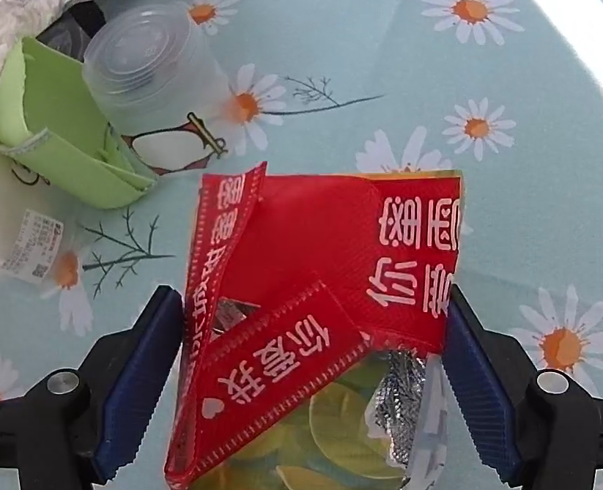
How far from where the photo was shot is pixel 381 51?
0.238m

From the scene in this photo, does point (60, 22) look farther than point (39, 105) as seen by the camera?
Yes

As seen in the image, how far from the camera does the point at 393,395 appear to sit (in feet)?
0.365

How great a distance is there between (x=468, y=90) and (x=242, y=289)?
176mm

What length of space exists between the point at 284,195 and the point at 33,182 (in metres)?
0.156

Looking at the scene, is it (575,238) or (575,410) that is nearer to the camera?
(575,410)

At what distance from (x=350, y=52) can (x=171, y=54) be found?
0.365 ft

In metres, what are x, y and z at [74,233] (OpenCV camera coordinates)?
(-0.129, -0.003, 0.235)

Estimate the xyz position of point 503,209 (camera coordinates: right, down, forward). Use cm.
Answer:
(9.4, -1.4, 19.4)

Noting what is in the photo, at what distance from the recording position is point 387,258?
11.1cm

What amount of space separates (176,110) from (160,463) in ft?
0.532

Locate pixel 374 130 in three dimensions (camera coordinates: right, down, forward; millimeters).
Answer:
(37, -57, 221)

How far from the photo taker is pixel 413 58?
0.232 m

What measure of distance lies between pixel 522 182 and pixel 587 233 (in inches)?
1.61

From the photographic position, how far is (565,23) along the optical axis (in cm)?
22.2

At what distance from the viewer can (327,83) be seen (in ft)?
0.777

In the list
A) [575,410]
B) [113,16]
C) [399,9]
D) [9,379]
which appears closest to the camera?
[575,410]

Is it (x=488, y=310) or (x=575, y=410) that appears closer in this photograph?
(x=575, y=410)

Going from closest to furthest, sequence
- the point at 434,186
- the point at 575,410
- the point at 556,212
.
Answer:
1. the point at 575,410
2. the point at 434,186
3. the point at 556,212

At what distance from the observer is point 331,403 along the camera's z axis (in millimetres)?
108

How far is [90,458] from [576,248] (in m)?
0.201

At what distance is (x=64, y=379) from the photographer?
75 millimetres

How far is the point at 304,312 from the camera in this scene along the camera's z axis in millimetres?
107
